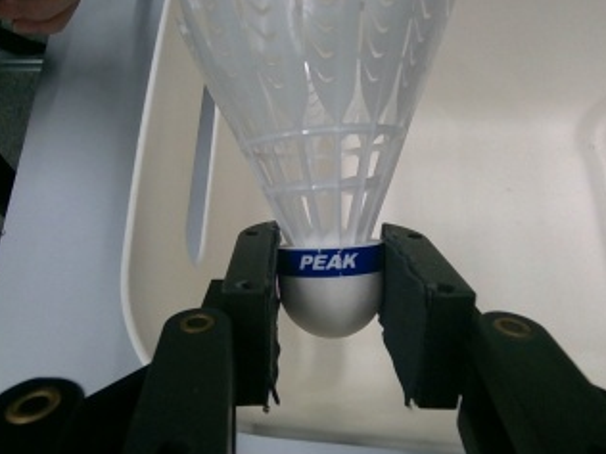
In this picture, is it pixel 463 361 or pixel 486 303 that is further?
pixel 486 303

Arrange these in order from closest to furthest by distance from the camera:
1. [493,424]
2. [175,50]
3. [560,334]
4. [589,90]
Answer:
[493,424]
[175,50]
[560,334]
[589,90]

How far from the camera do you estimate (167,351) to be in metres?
0.061

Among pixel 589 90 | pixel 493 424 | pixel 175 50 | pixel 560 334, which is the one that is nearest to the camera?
pixel 493 424

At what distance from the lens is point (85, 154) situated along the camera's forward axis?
10.91 inches

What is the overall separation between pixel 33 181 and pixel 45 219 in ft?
0.100

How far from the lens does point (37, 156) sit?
27.7 centimetres

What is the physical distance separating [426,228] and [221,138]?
0.137 m

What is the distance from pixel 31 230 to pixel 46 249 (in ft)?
0.059

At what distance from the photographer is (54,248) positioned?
256mm

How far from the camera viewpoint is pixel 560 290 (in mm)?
239

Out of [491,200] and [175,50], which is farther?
[491,200]

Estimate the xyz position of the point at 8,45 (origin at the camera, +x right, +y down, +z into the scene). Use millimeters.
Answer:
(-801, -496, 1093)

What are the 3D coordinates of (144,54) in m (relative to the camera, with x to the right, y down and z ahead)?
(-0.117, -0.127, 0.301)

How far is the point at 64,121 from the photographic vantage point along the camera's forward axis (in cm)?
28.5

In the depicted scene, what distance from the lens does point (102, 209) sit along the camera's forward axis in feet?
0.866

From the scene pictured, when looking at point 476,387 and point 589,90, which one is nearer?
point 476,387

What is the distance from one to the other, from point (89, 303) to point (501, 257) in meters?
0.245

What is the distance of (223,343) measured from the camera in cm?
6.3

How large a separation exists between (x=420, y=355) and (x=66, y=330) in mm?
232

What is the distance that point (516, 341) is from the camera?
0.213 feet

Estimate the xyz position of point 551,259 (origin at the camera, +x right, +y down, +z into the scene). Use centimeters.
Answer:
(14.3, 1.9, 24.5)

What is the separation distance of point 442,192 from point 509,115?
6.8 cm
